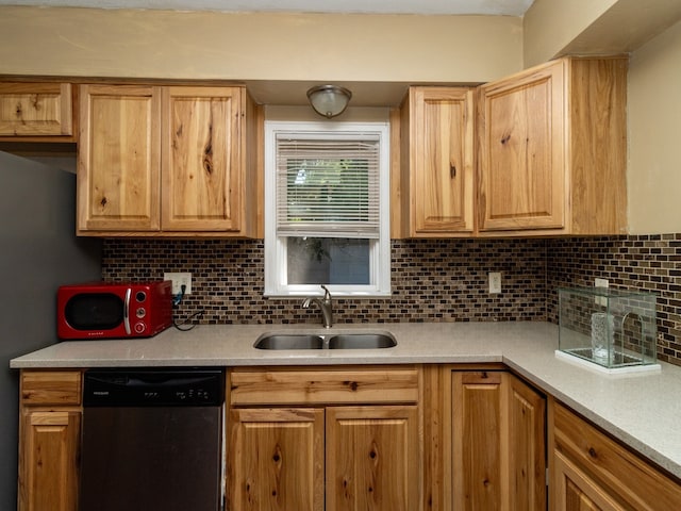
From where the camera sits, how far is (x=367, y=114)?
2.14 meters

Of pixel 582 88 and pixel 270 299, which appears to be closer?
pixel 582 88

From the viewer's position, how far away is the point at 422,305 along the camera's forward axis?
7.04ft

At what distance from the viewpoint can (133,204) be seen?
1786mm

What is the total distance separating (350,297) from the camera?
214 cm

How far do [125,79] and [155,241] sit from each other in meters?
0.83

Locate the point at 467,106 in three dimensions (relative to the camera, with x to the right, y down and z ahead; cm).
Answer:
(63, -73, 183)

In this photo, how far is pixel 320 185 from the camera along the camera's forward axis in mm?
2178

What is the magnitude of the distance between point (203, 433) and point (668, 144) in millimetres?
2092

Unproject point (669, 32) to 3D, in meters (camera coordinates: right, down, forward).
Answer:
(1.21, -0.82, 1.36)

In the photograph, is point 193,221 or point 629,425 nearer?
point 629,425

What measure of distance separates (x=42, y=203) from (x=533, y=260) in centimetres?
253

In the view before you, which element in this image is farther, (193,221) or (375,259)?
(375,259)

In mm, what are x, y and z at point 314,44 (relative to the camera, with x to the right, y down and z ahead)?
(-126, -1019, 1784)

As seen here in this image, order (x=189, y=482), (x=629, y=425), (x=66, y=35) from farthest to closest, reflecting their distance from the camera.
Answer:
(x=66, y=35), (x=189, y=482), (x=629, y=425)

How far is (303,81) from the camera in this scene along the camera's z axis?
1800mm

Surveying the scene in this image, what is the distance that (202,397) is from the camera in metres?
1.46

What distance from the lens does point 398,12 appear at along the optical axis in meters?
1.78

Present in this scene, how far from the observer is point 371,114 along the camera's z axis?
2141 millimetres

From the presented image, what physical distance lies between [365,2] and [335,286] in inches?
57.2

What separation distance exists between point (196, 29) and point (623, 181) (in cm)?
204

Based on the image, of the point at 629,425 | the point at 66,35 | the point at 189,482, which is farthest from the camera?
the point at 66,35

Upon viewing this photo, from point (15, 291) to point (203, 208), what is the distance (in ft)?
2.66
